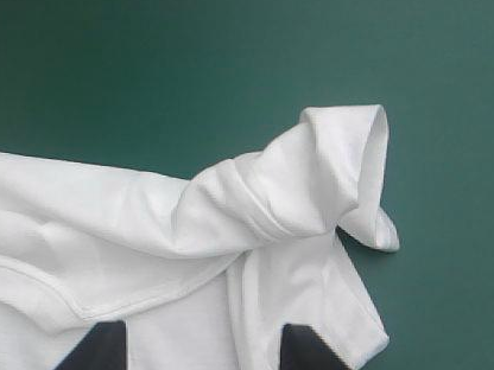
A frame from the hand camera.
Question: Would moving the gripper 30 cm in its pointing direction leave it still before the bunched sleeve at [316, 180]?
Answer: No.

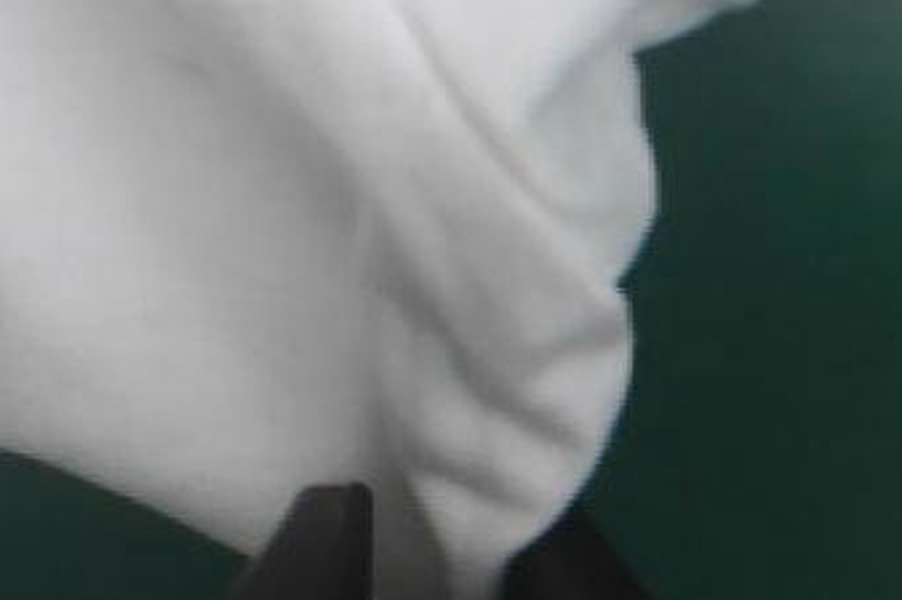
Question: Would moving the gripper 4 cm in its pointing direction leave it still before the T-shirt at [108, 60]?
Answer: No.

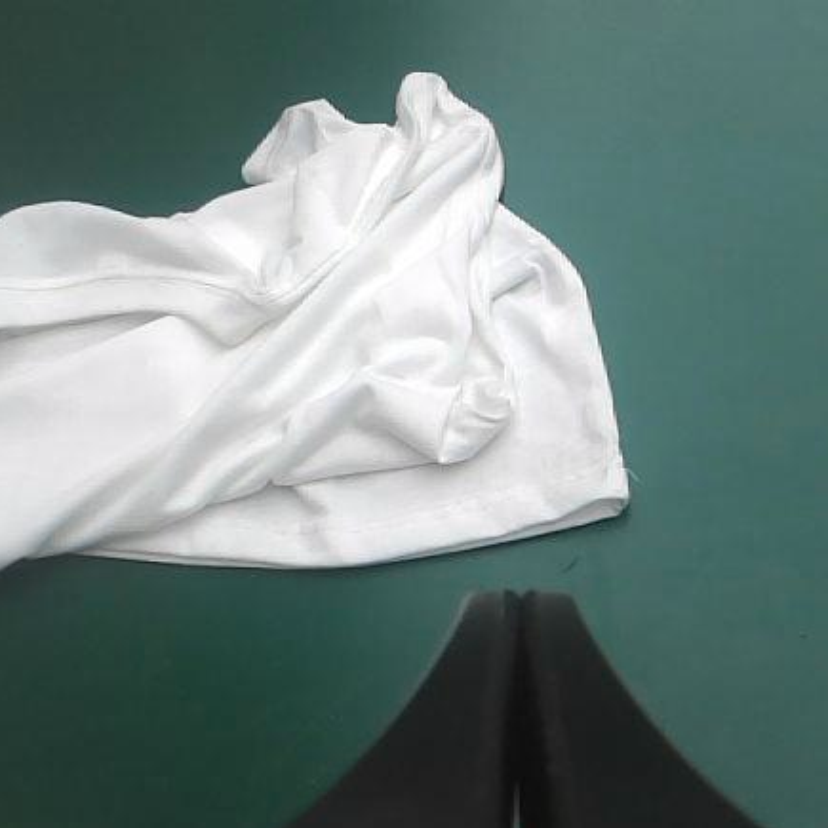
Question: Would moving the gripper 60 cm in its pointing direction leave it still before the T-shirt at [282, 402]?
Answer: No.

